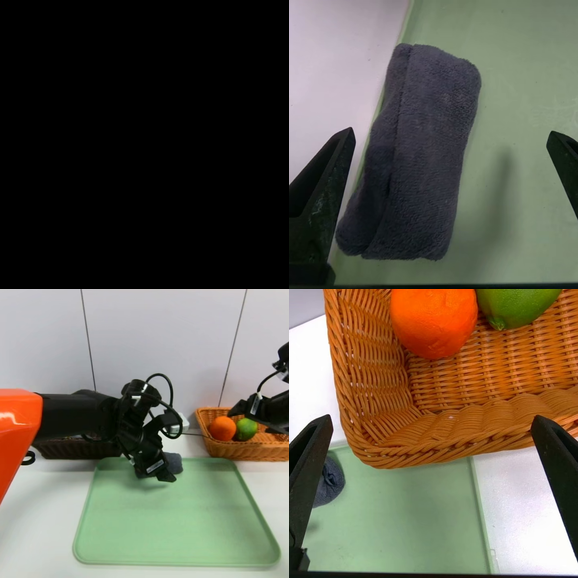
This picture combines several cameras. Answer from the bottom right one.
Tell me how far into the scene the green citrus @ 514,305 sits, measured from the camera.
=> 19.9 cm
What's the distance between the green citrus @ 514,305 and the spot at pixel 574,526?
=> 16.7 cm
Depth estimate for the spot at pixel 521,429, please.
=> 17.0 cm
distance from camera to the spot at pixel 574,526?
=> 8.9 cm
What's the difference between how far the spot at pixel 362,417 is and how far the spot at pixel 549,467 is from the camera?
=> 9.8 cm
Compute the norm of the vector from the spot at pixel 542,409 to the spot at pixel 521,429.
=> 3.3 cm
